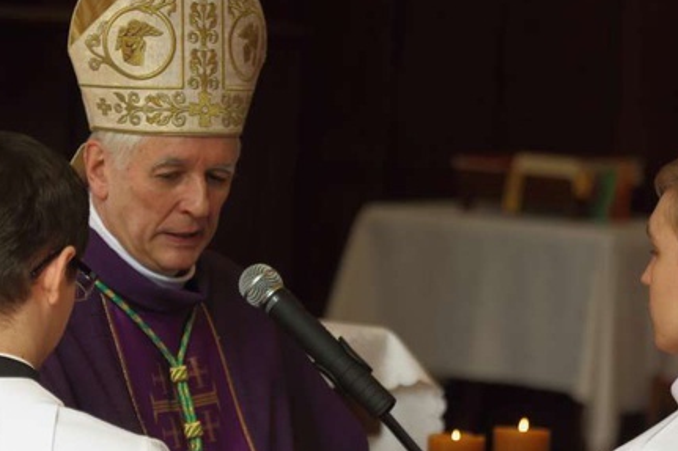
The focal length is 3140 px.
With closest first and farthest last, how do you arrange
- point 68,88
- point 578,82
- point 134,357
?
point 134,357 < point 68,88 < point 578,82

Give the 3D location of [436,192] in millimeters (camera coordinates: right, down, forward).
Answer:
(447, -152, 14430)

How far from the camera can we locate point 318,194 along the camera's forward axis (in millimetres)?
14420

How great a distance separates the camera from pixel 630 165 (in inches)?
498

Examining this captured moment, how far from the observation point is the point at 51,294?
3.74 m

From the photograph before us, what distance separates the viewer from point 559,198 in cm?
1250

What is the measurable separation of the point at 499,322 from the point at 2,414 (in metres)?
8.61

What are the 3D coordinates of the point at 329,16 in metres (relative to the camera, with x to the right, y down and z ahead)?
(-0.04, -0.95, 14.24)

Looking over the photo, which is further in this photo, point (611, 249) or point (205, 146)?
point (611, 249)

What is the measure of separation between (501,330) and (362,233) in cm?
86

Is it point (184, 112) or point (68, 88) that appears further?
point (68, 88)

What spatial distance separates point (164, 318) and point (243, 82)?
492 mm

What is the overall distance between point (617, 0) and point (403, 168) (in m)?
1.26

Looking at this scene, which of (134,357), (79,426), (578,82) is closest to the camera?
(79,426)

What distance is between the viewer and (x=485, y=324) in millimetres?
12279

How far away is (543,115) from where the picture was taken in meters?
14.3

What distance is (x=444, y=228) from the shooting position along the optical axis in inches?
491

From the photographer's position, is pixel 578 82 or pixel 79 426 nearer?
pixel 79 426

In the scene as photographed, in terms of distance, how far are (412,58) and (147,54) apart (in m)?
8.74

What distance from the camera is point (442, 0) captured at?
1418 centimetres

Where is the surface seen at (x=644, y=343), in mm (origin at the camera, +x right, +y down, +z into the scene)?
(1165, 450, 11979)

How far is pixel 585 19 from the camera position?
46.1 feet

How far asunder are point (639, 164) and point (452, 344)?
4.38 ft
